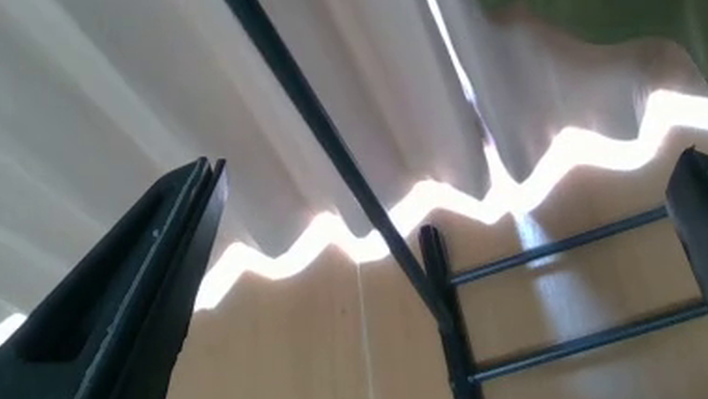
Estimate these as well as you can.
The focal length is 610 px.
Which object, the surface at (x=122, y=163) or the surface at (x=425, y=30), has more distance to the camera? Tell me briefly. Answer: The surface at (x=122, y=163), by depth.
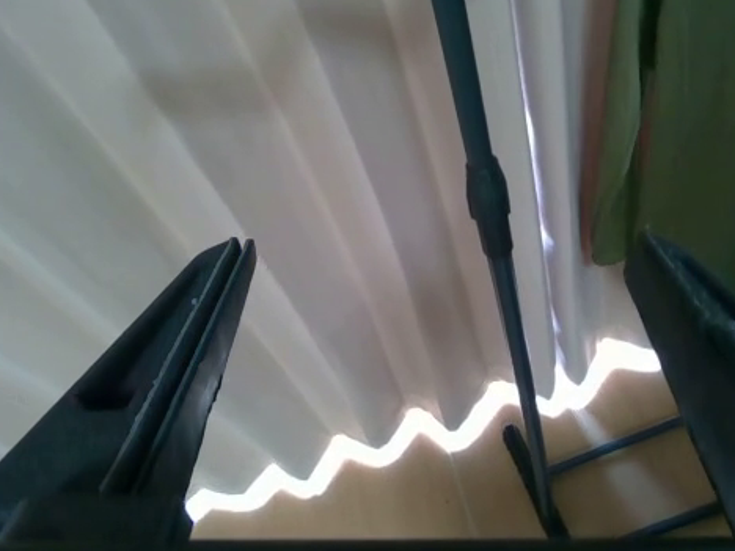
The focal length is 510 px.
Which object, the surface at (x=316, y=124) or the surface at (x=592, y=407), has more distance to the camera? Tell me briefly. Answer: The surface at (x=592, y=407), by depth.
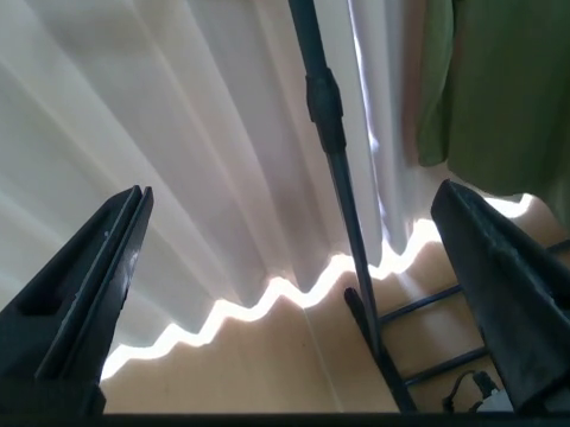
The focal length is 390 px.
Which object, the surface at (x=162, y=177) or the surface at (x=411, y=282), has more distance to the camera? Tell me briefly. Answer: The surface at (x=411, y=282), by depth.
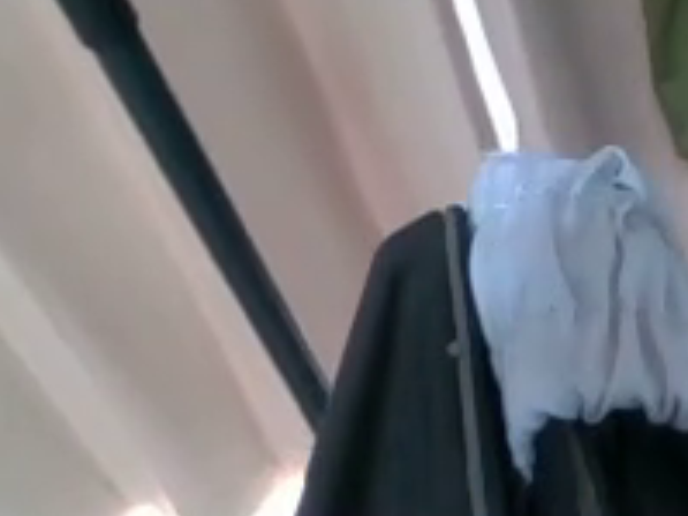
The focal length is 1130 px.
Which object, the surface at (x=191, y=441) or the surface at (x=36, y=119), has more distance to the camera? Tell me briefly. Answer: The surface at (x=191, y=441), by depth.
